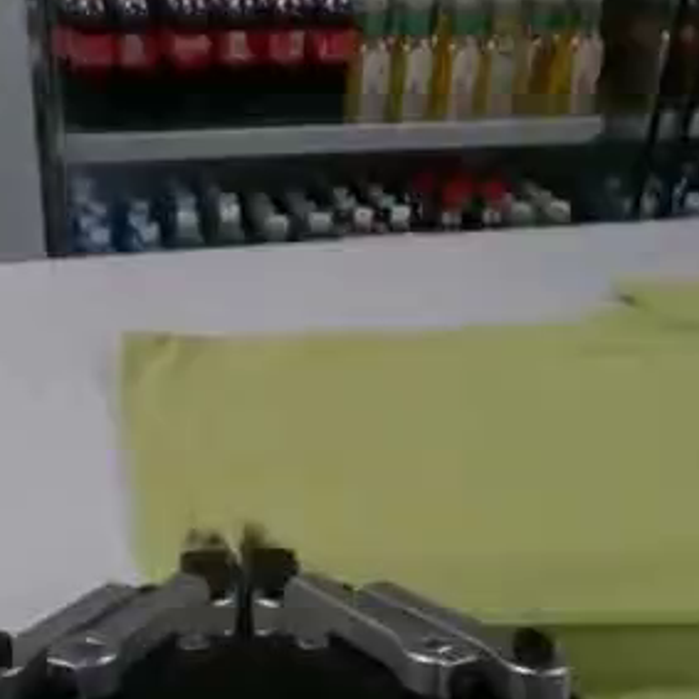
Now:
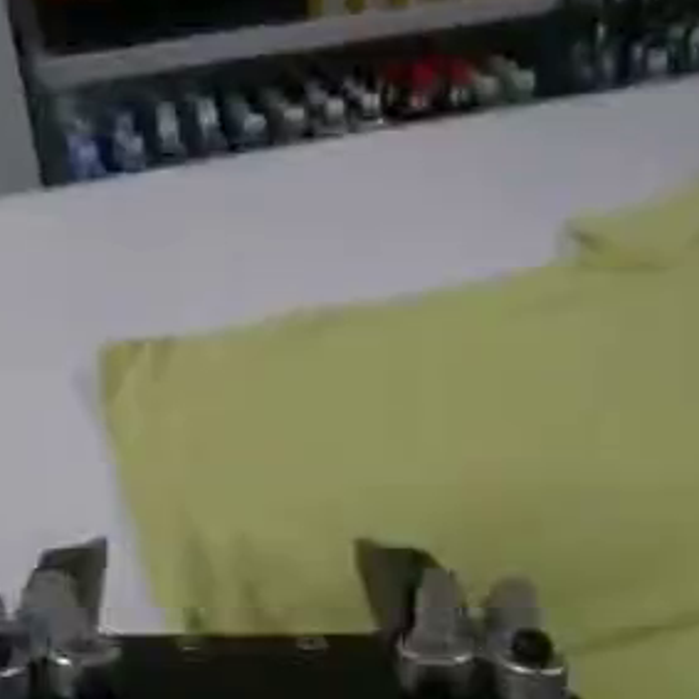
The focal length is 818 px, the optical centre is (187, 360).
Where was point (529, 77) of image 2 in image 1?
[564, 207]
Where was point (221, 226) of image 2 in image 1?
[263, 320]
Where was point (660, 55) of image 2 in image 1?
[698, 197]
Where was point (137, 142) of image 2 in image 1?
[153, 228]
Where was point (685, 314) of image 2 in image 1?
out of view
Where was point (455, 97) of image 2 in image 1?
[487, 218]
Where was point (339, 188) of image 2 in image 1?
[405, 291]
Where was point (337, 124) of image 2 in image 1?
[364, 231]
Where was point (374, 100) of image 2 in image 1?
[404, 212]
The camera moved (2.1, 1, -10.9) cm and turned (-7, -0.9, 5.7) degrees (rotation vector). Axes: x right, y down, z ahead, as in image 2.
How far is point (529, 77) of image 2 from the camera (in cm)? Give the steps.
Same point in image 1: (564, 207)
Lens distortion: small
Without the rotation = (564, 207) rotated by (7, 0.9, -5.7) degrees = (570, 60)
Parallax in x = 570 - 529 = 41 px
Pixels from centre = 570 - 187 = 383 px
Depth = (focal length · move right - pixels from centre · move ahead) / parallax = (818 · 2.1 - 383 · (-10.9)) / 41 = (1717.8 - (-4174.7)) / 41 = 5892.5 / 41 = 143.7 cm
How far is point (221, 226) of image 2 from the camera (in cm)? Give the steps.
Same point in image 1: (263, 320)
Lens distortion: small
Without the rotation = (263, 320) rotated by (7, 0.9, -5.7) degrees = (268, 211)
Parallax in x = 268 - 221 = 47 px
Pixels from centre = 268 - 187 = 81 px
Depth = (focal length · move right - pixels from centre · move ahead) / parallax = (818 · 2.1 - 81 · (-10.9)) / 47 = (1717.8 - (-882.9)) / 47 = 2600.7 / 47 = 55.3 cm
